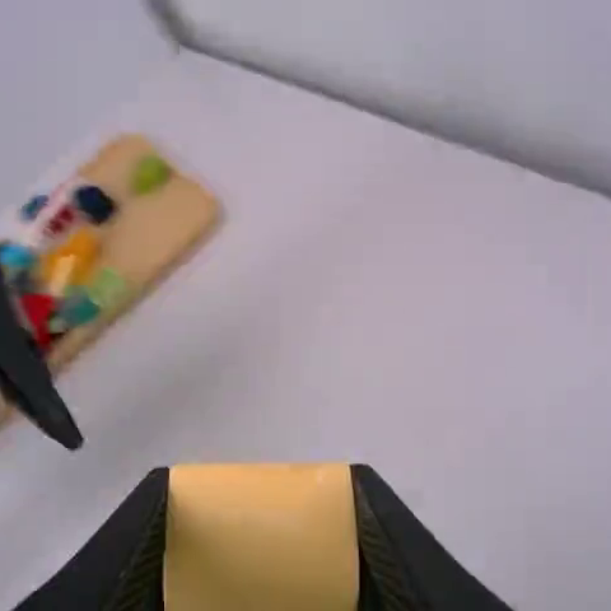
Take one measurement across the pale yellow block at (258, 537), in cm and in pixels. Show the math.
Actual size ≈ 3.0 cm
Endpoints: (167, 537), (355, 537)
Size in the image = 355 - 167 = 188 px
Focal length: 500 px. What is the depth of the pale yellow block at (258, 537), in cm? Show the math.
Depth = focal length * actual size / size in the image = 500 * 3.0 / 188 = 8.0 cm
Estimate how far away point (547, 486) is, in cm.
25.4
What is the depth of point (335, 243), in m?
0.416
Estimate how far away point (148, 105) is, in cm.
74.9
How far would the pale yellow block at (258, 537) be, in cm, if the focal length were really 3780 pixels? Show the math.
Depth = focal length * actual size / size in the image = 3780 * 3.0 / 188 = 60.3 cm
